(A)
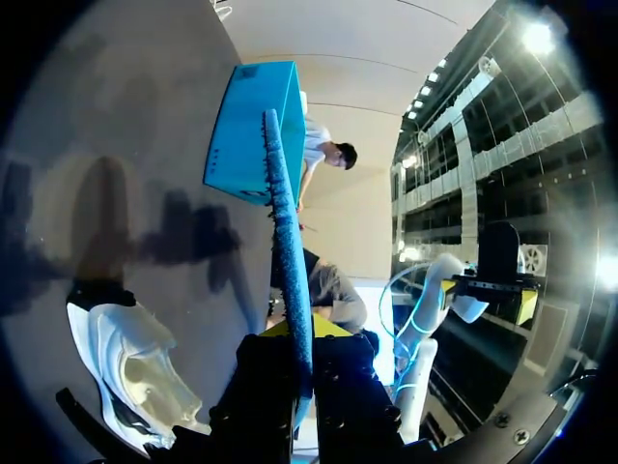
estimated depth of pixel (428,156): 4.916 m
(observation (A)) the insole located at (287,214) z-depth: 0.061 m
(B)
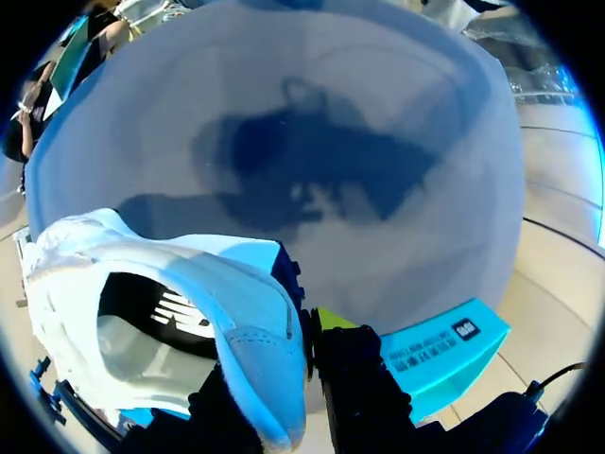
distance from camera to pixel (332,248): 0.262 m
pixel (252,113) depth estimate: 0.207 m
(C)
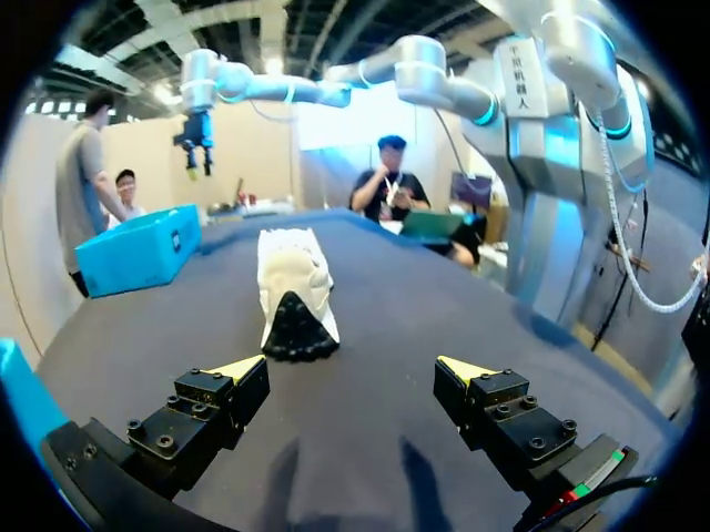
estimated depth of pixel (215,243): 0.672 m
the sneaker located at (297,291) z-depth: 0.223 m
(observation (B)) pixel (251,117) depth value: 0.208 m
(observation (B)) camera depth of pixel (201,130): 0.206 m
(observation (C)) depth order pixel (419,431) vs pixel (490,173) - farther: pixel (490,173)
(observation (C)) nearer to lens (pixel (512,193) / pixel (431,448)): pixel (431,448)
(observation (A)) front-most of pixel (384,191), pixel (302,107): pixel (302,107)
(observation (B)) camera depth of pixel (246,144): 0.217 m
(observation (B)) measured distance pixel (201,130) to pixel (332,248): 0.229 m
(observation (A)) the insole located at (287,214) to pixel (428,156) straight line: 6.468 m
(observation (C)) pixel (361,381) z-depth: 0.223 m
